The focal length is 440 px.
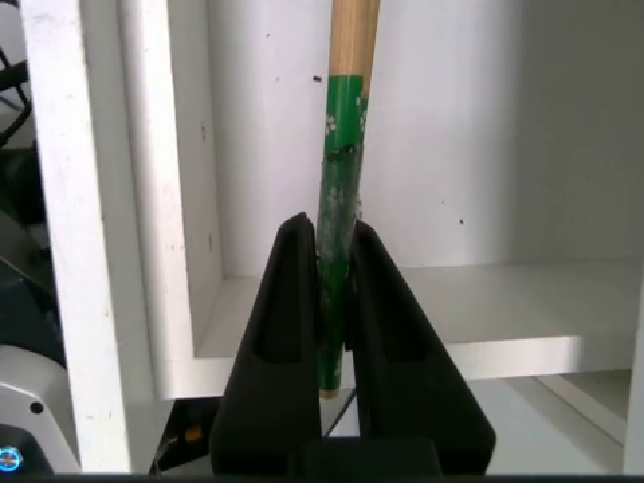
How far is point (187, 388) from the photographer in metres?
0.181

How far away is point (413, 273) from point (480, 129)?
106mm

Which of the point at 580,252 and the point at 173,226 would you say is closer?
the point at 173,226

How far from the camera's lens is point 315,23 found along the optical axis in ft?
0.939

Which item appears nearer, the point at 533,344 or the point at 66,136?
the point at 66,136

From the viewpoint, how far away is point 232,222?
30.7cm

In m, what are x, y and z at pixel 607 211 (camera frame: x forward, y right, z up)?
(0.319, 0.201, 0.021)

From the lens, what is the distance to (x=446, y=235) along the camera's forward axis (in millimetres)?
317

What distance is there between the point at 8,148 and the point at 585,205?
1.816ft

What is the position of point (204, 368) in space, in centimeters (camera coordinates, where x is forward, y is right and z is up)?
(18.1, -5.0, -5.4)

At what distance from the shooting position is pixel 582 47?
29.0cm

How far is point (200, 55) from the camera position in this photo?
243 mm

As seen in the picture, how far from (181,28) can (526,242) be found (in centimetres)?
26.4

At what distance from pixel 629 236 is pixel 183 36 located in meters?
0.329

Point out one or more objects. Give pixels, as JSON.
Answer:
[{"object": "chopsticks", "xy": [341, 160]}]

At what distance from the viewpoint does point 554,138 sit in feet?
0.989

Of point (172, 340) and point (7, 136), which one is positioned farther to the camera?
point (7, 136)

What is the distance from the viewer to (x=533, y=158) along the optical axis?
30.4 cm
